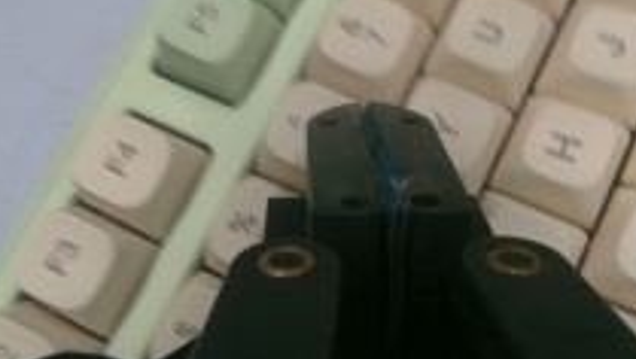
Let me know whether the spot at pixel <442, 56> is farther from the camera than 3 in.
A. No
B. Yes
B
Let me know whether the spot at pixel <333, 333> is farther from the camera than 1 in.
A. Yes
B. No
A
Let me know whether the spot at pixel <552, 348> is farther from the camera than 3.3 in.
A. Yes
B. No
B
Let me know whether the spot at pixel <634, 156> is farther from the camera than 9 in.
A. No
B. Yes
A
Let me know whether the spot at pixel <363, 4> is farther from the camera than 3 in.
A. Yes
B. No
A
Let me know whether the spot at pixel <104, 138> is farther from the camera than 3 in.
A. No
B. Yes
B
